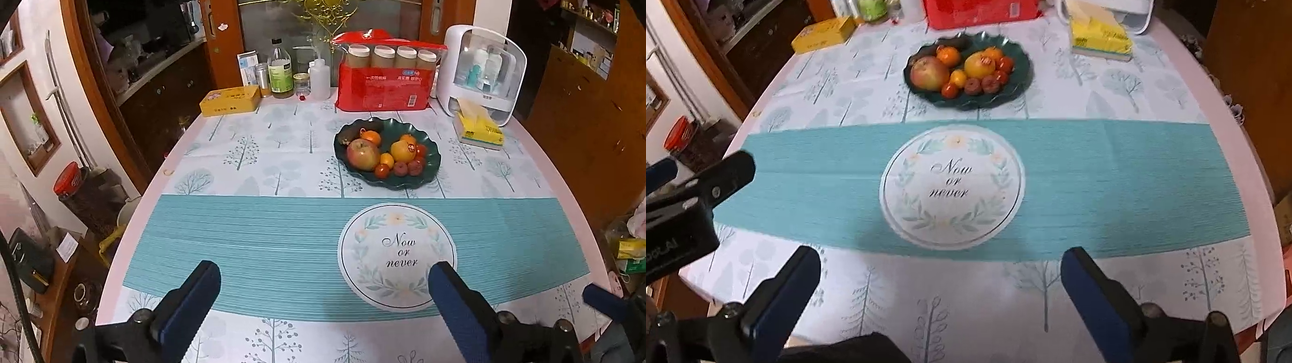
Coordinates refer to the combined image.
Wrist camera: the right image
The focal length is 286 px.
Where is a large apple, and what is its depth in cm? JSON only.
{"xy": [929, 72], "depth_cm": 47.2}
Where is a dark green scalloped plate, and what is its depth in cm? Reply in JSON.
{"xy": [1022, 78], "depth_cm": 47.9}
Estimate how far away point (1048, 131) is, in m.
0.424
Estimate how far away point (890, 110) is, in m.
0.518
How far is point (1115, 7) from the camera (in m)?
0.500
